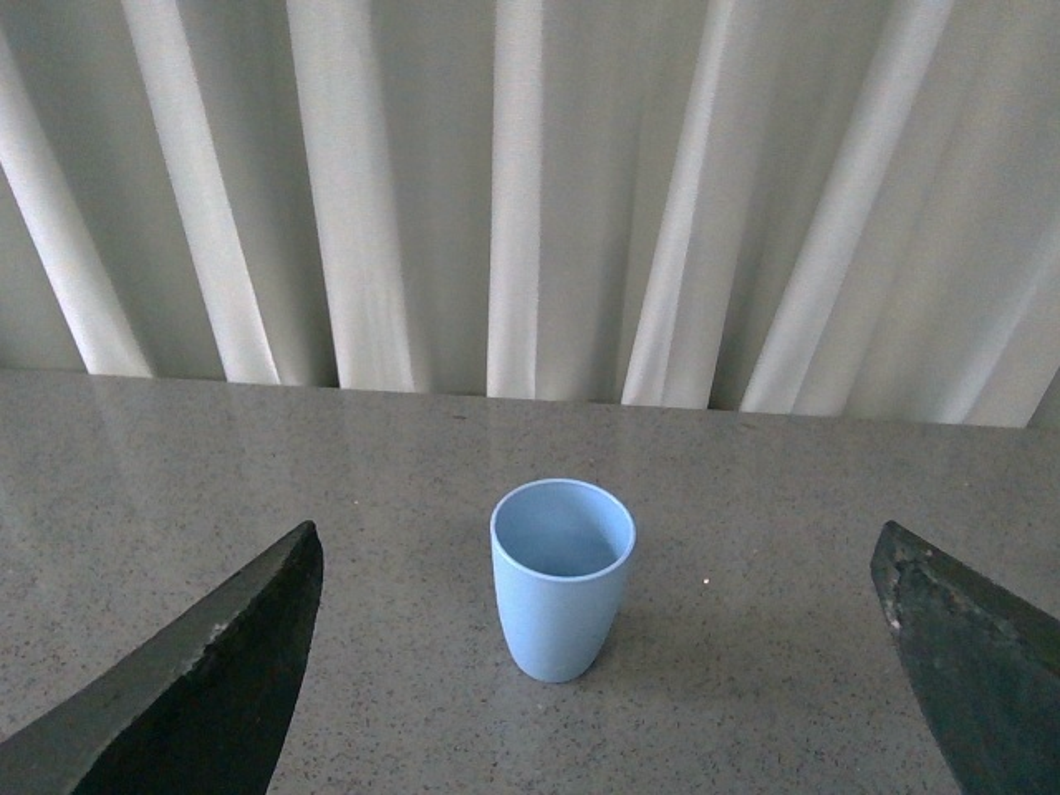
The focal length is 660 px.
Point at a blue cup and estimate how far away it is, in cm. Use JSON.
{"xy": [560, 580], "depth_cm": 32.1}
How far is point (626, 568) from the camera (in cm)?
34.2
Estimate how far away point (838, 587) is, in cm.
45.8
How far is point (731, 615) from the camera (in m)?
0.43
